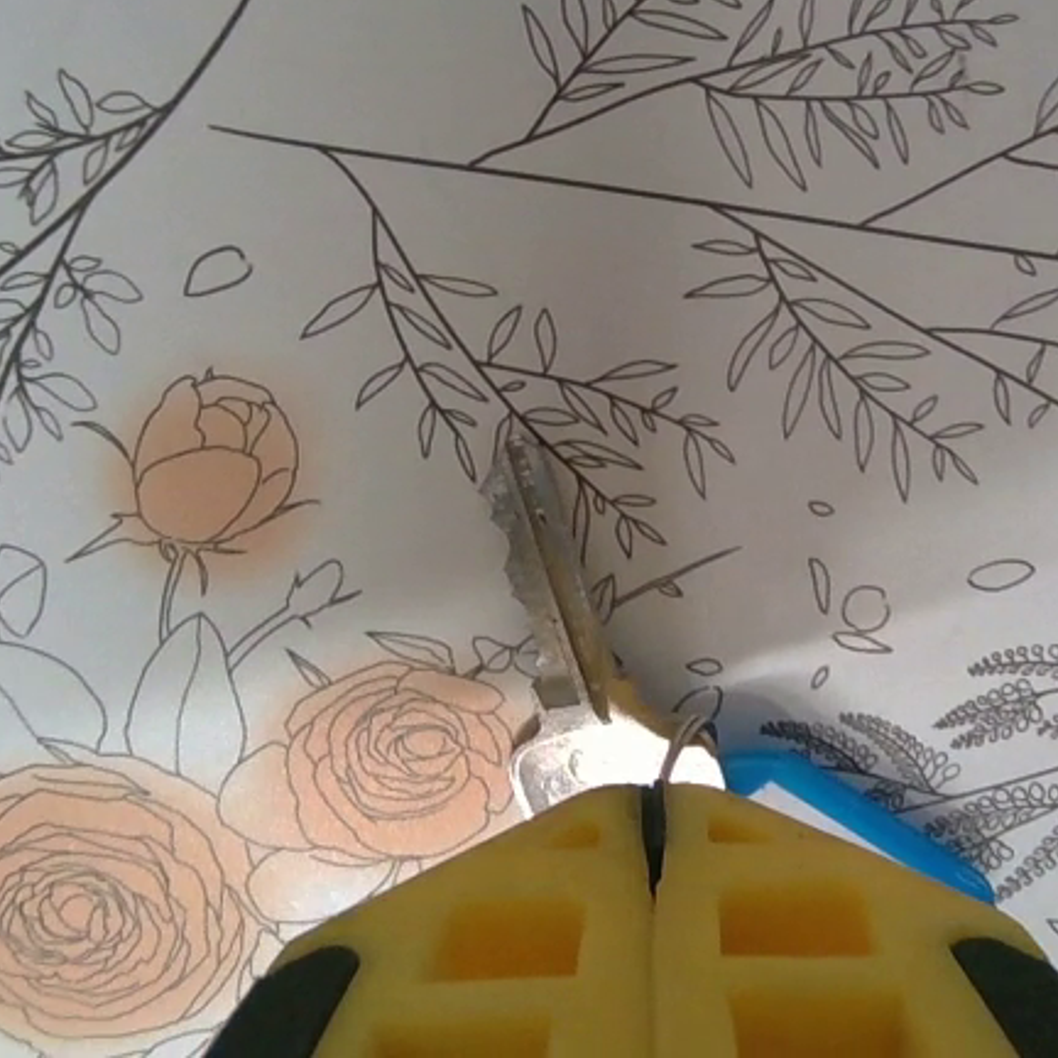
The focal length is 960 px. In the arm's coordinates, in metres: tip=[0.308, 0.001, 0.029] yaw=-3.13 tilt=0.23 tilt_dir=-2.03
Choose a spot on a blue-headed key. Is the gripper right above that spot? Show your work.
Blue-headed key: at (547, 593)
Going straight down, the gripper lands at: (632, 740)
Gap right in the image ≈ -0.010 m
Gap up in the image ≈ 0.018 m
Image right, in the arm's axes = (cos(yaw), sin(yaw)) = (cos(-3.13), sin(-3.13)) = (-1.000, -0.012)
Image up, in the arm's axes = (-sin(yaw), cos(yaw)) = (0.012, -1.000)
Move = gap right · image right + gap up · image up = -0.010 · (-1.000, -0.012) + 0.018 · (0.012, -1.000) = (0.010, -0.018) m
New position = tip + move = (0.308, 0.001) + (0.010, -0.018) = (0.318, -0.017) m
Distance to move = √(0.010² + (-0.018)²) = 0.021 m
Lined up (within 0.02 m)? 0.021 ≥ 0.02, so no
